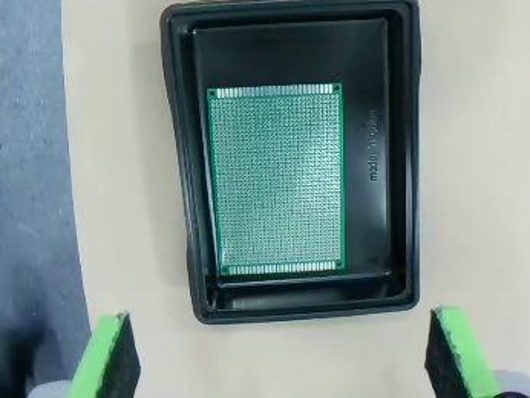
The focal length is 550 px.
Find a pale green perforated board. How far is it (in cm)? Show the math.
Pixel: (276, 137)
Edge pixels: (274, 87), (282, 272)
Size in the image = √((282 − 274)² + (272 − 87)²) = 185 px
Actual size ≈ 11.7 cm
Distance from the camera = focal length × actual size ÷ size in the image = 550 × 11.7 ÷ 185 = 34.8 cm
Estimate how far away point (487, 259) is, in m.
0.354
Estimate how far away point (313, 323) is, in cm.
35.9
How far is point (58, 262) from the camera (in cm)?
126.4
